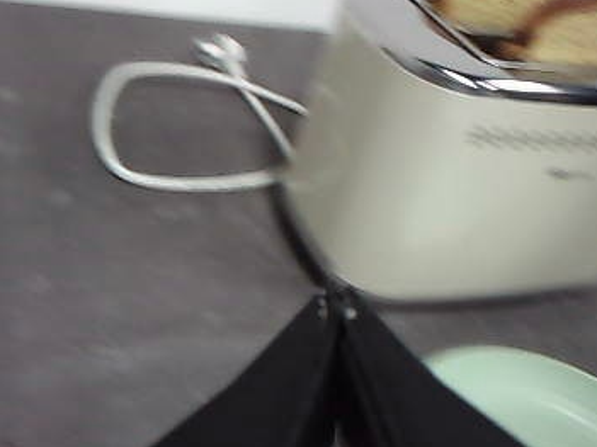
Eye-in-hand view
> Looking at this frame, how far are the fingertips from the toaster located at (494, 174)? Tell me briefly.
13.0 inches.
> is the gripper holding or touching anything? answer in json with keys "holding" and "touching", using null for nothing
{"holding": null, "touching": null}
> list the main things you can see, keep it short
toaster, bread, white cord with plug, green plate, black gripper
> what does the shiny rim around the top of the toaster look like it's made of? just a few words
shiny metal, maybe chrome
